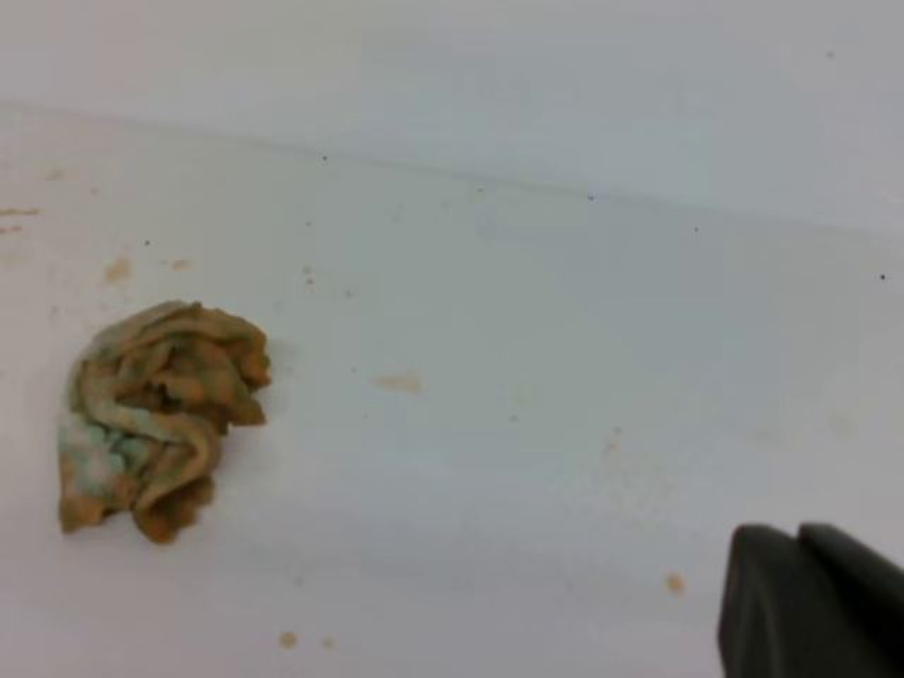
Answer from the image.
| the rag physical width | 0.066 metres |
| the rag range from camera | 0.325 metres |
